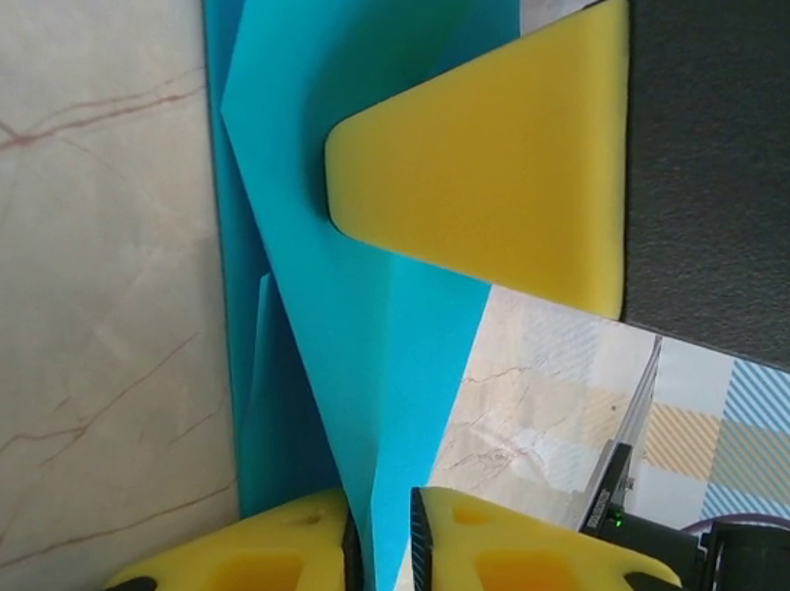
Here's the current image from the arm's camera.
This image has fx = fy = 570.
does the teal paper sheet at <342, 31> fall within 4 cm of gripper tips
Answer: no
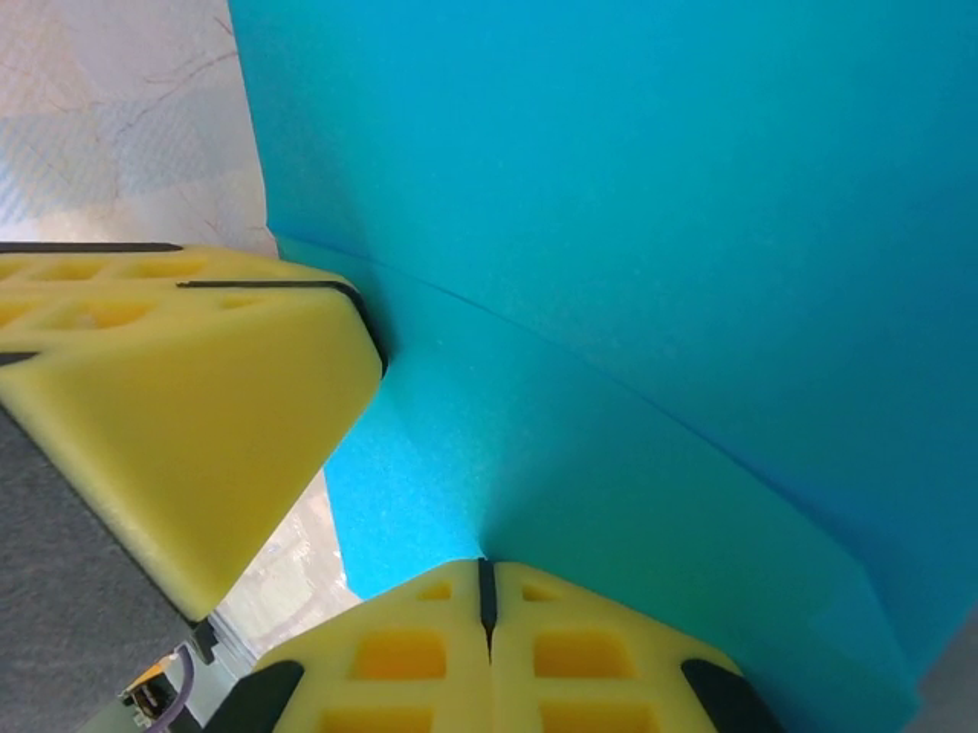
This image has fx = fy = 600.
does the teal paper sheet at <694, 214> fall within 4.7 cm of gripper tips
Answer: no
